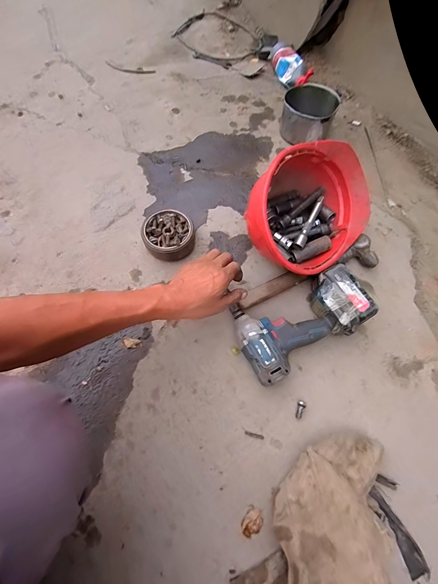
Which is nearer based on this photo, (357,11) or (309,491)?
(309,491)

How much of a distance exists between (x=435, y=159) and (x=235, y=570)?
3.228 ft

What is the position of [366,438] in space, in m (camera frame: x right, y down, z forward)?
(0.247, 0.245, 0.473)

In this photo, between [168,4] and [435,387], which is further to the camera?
[168,4]

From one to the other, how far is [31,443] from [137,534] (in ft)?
1.180

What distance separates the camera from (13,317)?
1.009 ft

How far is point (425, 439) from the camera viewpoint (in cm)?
48.7

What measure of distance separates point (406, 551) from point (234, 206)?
681mm

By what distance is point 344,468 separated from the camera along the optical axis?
43.6 centimetres

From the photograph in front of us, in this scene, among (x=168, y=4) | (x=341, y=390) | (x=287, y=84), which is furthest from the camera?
(x=168, y=4)

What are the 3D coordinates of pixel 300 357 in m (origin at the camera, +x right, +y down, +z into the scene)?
(0.154, 0.124, 0.539)

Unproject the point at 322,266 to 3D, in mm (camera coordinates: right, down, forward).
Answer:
(198, -49, 540)

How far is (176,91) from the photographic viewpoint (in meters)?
0.830

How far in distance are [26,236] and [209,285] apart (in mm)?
456

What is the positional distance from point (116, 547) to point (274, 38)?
4.326 feet

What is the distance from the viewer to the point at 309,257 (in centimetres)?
56.5

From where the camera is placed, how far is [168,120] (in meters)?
0.778

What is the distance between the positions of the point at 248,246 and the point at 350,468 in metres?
0.437

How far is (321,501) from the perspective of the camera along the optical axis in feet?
1.324

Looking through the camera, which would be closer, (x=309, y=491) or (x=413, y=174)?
(x=309, y=491)

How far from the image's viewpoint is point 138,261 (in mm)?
605

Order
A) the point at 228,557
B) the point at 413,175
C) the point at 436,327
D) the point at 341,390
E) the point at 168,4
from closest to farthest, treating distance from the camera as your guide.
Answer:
1. the point at 228,557
2. the point at 341,390
3. the point at 436,327
4. the point at 413,175
5. the point at 168,4

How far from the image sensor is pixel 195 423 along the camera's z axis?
0.486 metres
